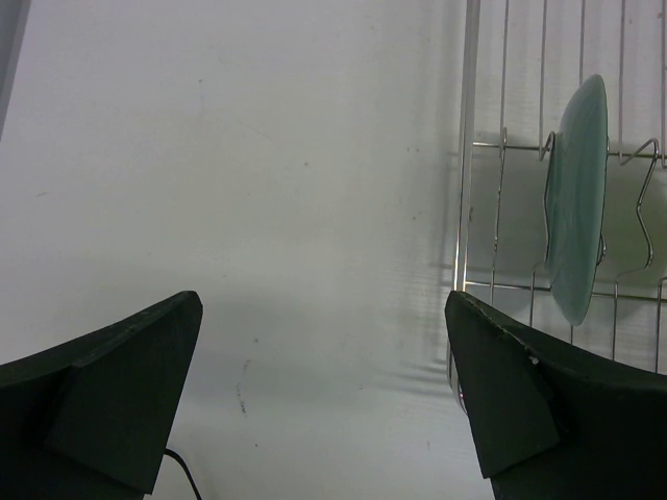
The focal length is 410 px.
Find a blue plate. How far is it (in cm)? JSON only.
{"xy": [577, 161], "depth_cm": 19.7}
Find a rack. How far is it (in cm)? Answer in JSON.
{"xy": [649, 150], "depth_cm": 32.3}
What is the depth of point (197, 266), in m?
0.343
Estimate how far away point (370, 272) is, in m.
0.332
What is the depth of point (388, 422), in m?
0.319
